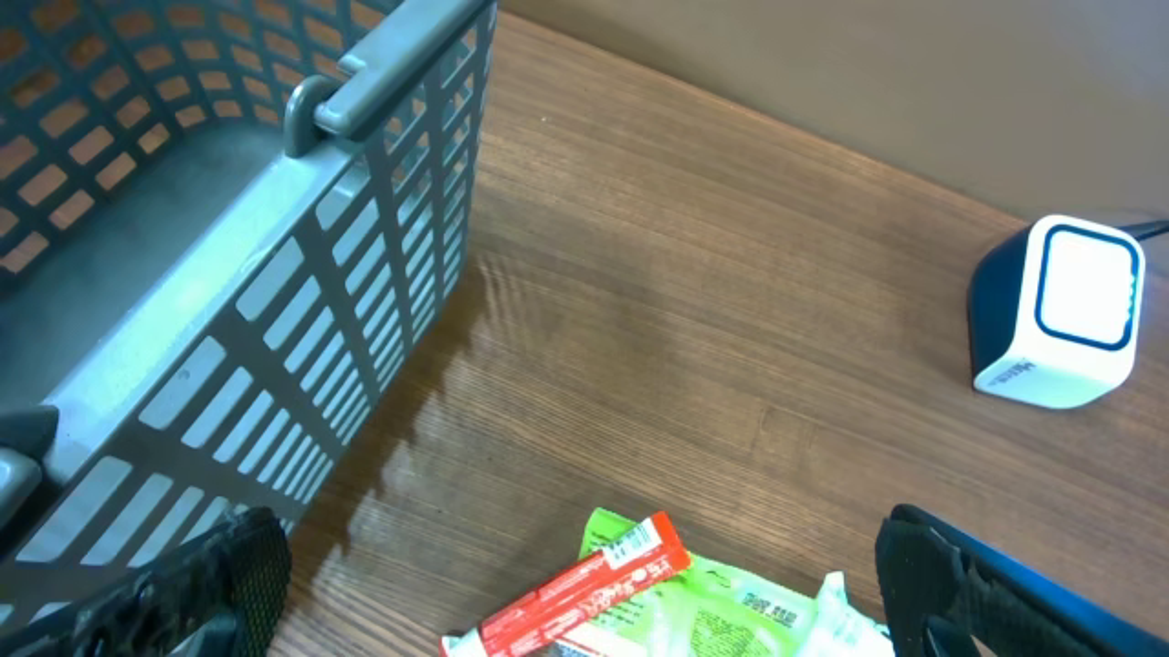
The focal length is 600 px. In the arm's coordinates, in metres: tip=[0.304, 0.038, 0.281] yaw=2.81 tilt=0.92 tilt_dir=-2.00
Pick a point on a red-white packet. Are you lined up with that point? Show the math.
Red-white packet: at (643, 557)
Going straight down, the gripper lands at: (522, 598)
Gap right in the picture ~ 0.067 m
Gap up in the picture ~ 0.022 m
Picture right, in the arm's axes = (cos(yaw), sin(yaw)) = (cos(2.81), sin(2.81)) = (-0.946, 0.326)
Picture up, in the arm's axes = (-sin(yaw), cos(yaw)) = (-0.326, -0.946)
Move = gap right * picture right + gap up * picture up = 0.067 * (-0.946, 0.326) + 0.022 * (-0.326, -0.946) = (-0.071, 0.001) m
Goal = tip + move = (0.304, 0.038) + (-0.071, 0.001) = (0.233, 0.039) m
Distance to move = sqrt((-0.071)**2 + 0.001**2) = 0.071 m
Lined up (within 0.02 m)? 0.071 >= 0.02, so no
